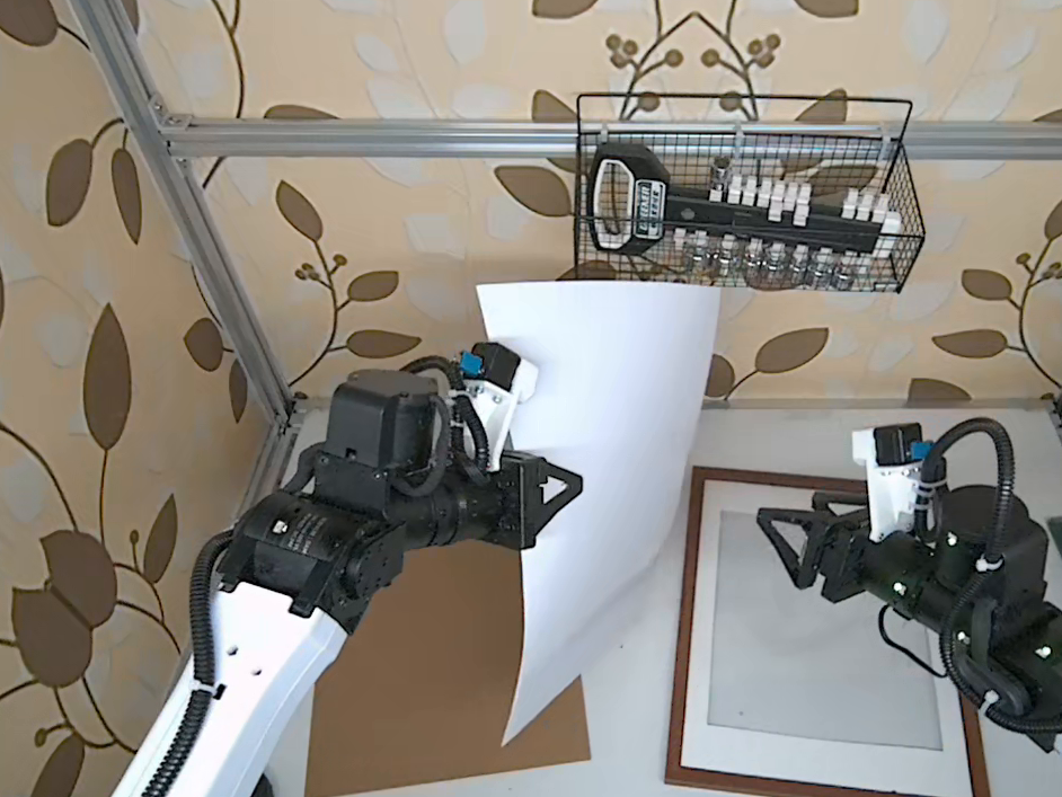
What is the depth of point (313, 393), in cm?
126.4
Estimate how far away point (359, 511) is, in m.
0.518
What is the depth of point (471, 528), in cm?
58.6
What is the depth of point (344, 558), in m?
0.469
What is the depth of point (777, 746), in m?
0.901
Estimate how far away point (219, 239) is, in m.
1.052
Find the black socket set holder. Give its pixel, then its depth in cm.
(634, 202), 86.2 cm
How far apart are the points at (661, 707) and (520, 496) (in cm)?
44.3
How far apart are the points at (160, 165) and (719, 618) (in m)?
0.830
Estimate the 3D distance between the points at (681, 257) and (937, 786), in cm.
63.0
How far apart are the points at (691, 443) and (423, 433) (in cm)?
40.6
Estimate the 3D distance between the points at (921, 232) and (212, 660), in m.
0.744
